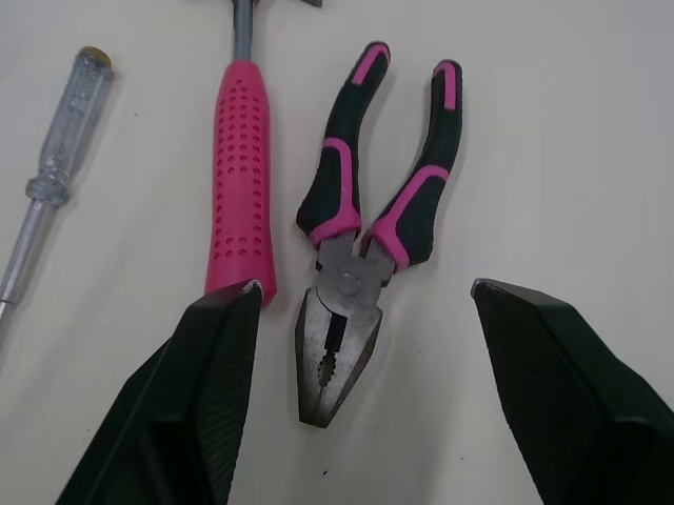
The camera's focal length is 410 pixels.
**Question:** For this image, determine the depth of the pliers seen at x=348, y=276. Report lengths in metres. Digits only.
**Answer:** 0.132

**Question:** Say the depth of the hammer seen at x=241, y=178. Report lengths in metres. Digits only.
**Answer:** 0.143

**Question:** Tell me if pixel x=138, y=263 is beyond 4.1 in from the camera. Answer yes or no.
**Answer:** Yes

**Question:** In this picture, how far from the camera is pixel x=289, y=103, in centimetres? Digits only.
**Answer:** 17.2

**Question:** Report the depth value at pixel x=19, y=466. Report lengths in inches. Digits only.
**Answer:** 4.7

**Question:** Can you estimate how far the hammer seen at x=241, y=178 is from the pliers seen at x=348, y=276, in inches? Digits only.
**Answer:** 2.0

